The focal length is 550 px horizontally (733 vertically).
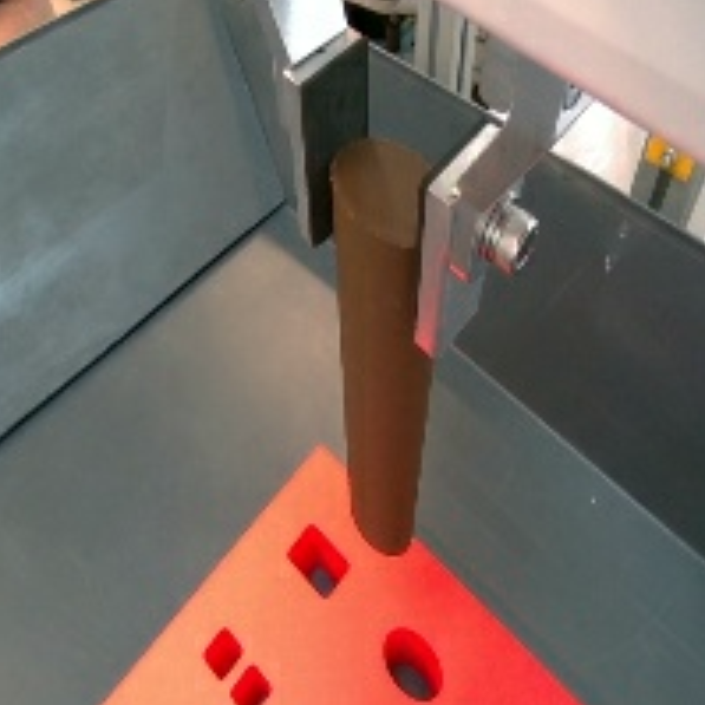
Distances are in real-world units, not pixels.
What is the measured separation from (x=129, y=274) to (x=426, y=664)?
371 mm

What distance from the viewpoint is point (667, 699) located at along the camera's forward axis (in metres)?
0.345

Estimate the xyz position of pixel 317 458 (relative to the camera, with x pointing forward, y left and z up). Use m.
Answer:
(0.384, 0.025, -0.056)

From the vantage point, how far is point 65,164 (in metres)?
0.501

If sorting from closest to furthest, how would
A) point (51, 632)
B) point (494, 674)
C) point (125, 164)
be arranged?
point (494, 674)
point (51, 632)
point (125, 164)

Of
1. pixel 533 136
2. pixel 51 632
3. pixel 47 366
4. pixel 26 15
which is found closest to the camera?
pixel 533 136

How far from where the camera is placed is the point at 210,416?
1.527 feet

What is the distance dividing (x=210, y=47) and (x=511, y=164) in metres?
0.534

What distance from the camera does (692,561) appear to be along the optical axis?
38.9cm

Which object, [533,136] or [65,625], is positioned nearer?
[533,136]

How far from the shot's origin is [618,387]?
383 mm

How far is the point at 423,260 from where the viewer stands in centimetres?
12.8

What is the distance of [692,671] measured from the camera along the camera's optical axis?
0.353 metres

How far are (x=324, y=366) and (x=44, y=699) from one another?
0.275 meters

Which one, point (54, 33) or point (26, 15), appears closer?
point (54, 33)

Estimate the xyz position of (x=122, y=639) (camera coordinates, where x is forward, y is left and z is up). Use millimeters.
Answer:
(374, 159, -149)

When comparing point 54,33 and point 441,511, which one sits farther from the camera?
point 54,33

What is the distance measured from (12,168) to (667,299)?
51.6cm

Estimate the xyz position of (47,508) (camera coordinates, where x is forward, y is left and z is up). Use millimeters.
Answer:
(426, 238, -92)

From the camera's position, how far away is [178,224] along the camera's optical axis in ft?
1.781

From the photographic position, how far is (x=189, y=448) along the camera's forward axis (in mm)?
450

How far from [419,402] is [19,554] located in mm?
368

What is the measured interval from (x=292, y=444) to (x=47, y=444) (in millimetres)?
205
